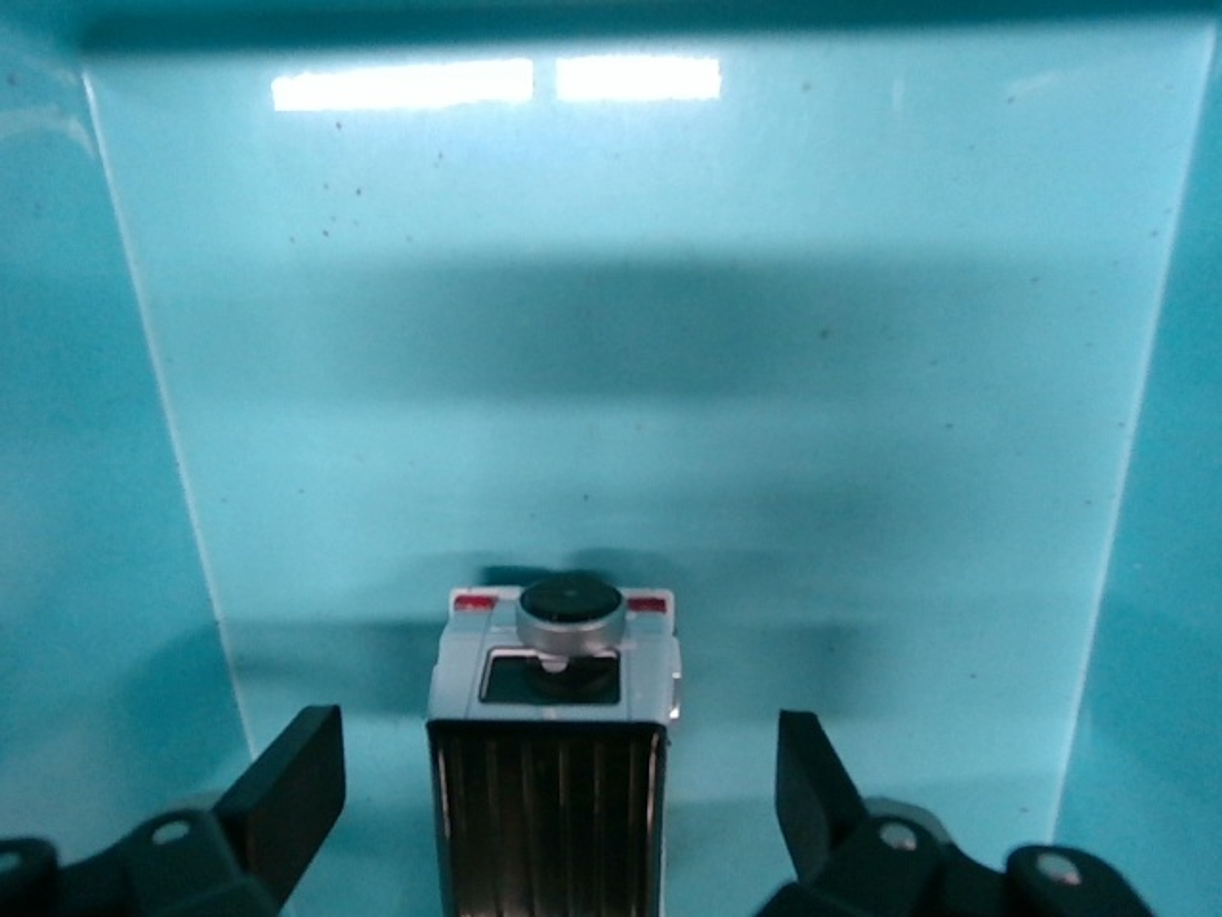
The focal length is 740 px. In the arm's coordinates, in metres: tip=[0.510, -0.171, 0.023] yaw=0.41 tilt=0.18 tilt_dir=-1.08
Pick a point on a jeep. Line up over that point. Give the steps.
Jeep: at (552, 765)
Going straight down, the gripper lands at: (566, 730)
Offset right in the picture: about -0.002 m
Offset up in the picture: about 0.012 m, ignoring height (the point only appears below the landing spot because of the viewpoint)
Picture right, in the arm's axes = (cos(yaw), sin(yaw)) = (cos(0.41), sin(0.41)) = (0.917, 0.399)
Picture up, in the arm's axes = (-sin(yaw), cos(yaw)) = (-0.399, 0.917)
Move = offset right * picture right + offset up * picture up = -0.002 * (0.917, 0.399) + 0.012 * (-0.399, 0.917) = (-0.007, 0.010) m
Target = tip + move = (0.510, -0.171) + (-0.007, 0.010) = (0.503, -0.161) m
Length of the move = sqrt((-0.007)^2 + 0.010^2) = 0.012 m
Lined up already (within 0.02 m)? 0.012 < 0.02, so yes
